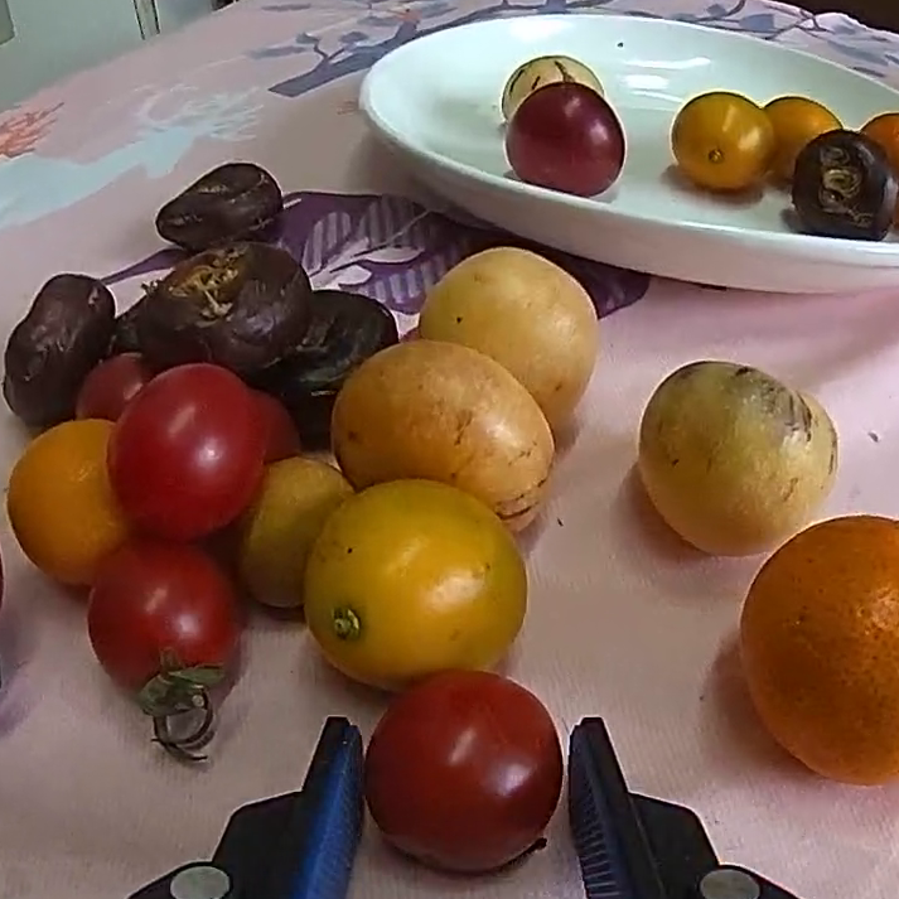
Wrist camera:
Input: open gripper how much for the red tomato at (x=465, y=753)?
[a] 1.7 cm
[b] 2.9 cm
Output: b
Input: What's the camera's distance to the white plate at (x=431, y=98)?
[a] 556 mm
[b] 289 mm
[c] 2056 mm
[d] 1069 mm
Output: b
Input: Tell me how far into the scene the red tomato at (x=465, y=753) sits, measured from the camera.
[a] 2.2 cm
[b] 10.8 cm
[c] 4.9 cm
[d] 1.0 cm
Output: b
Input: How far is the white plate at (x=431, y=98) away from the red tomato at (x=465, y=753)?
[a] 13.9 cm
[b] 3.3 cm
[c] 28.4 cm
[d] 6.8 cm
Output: c
